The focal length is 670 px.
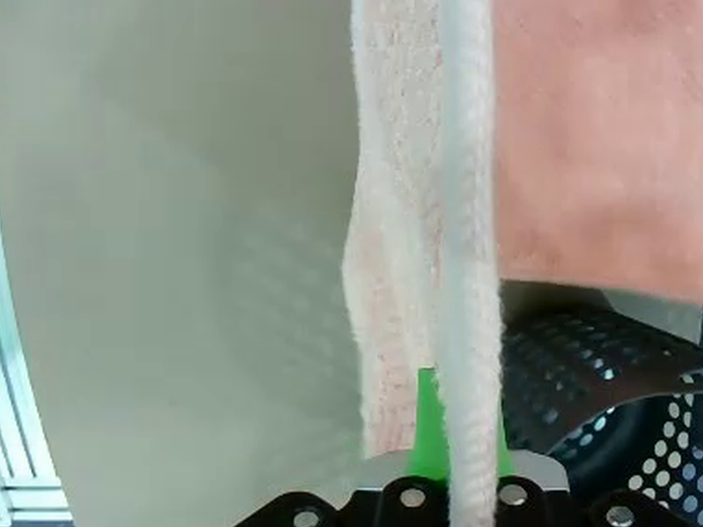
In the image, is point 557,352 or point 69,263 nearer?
point 557,352

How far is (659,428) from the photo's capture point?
1.814 ft

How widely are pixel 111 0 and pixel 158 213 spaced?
161mm

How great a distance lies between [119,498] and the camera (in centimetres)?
54.3

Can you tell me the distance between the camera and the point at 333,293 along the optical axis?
0.519m

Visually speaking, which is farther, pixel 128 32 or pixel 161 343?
pixel 161 343

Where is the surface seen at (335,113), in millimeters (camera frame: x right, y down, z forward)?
(-13, -109, 484)

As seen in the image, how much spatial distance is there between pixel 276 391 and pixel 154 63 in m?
0.270

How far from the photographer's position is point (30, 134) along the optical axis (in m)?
0.459

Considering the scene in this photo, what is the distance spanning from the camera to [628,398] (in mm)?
332

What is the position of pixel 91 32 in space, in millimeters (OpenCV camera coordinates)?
(-193, -165, 446)

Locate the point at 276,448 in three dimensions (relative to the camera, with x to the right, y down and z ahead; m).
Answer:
(-0.065, 0.155, 0.548)

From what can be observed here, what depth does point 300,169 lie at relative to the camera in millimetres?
491

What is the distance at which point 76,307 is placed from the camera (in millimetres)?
497

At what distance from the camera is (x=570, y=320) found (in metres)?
0.504

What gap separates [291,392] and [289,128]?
20.9 centimetres

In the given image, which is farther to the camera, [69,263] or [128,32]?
[69,263]

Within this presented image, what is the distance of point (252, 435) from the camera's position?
54.2 cm

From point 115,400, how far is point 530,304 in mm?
350

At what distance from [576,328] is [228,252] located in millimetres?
268

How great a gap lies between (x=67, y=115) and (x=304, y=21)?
0.188 metres
